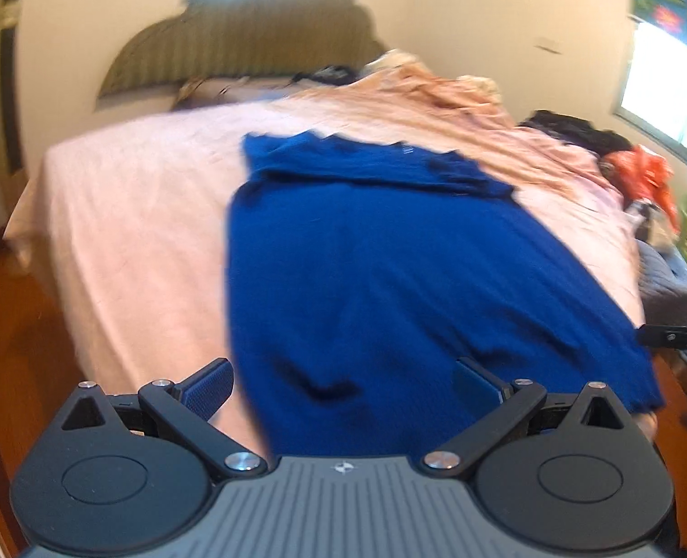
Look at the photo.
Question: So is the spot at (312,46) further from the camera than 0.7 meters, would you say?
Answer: yes

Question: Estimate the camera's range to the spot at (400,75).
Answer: About 105.8 centimeters.

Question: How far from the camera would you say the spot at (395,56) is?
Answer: It's 108.0 centimeters away.

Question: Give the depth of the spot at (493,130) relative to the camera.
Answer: Maybe 91.6 centimeters.

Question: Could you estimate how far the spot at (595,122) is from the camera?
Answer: Roughly 166.7 centimeters.

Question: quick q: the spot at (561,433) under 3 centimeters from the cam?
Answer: no

